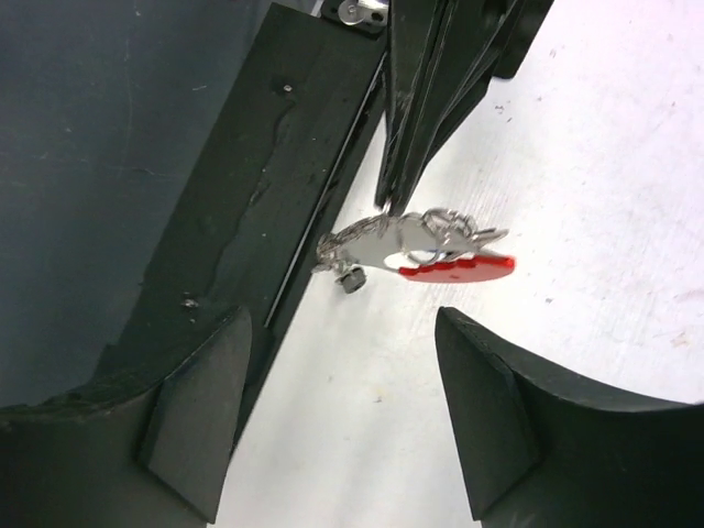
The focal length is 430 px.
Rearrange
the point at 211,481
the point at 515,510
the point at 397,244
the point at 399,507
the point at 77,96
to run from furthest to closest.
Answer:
the point at 77,96 > the point at 399,507 > the point at 397,244 > the point at 211,481 > the point at 515,510

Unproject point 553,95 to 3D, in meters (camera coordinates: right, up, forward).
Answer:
(0.210, 0.172, 0.442)

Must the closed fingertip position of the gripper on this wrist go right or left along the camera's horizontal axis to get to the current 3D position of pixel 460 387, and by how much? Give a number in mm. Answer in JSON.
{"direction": "right", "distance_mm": 33}

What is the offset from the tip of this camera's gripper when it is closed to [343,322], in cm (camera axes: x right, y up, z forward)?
(-0.3, -4.0, 27.3)

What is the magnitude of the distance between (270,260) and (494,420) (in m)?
0.362

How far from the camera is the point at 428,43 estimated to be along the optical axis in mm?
149

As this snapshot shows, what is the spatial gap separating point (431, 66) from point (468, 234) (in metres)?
0.069

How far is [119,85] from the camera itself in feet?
1.516

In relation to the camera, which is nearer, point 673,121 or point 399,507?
point 399,507

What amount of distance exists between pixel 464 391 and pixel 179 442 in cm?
6.9

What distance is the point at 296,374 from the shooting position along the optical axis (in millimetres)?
419

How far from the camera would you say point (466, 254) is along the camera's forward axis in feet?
0.630

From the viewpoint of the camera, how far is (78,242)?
0.444 meters

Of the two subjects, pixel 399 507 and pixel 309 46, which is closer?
pixel 399 507

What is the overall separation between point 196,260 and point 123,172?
12.4cm

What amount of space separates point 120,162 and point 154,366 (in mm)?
431

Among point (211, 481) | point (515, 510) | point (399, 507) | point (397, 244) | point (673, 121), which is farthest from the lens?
point (673, 121)

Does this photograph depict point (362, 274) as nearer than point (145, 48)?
Yes

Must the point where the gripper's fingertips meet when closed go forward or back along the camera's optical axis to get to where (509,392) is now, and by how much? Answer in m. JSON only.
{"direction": "back", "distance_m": 0.068}

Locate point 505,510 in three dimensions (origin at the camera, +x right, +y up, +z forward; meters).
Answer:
(0.031, -0.050, 0.086)

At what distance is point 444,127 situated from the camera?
0.193m

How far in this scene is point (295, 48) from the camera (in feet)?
1.503

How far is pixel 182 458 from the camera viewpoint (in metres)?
0.087

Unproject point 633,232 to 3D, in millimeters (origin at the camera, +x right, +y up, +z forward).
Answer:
(278, 29, 421)

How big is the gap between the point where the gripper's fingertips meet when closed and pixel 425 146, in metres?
0.072

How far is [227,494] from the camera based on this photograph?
0.408 m

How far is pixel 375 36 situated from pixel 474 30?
0.349 meters
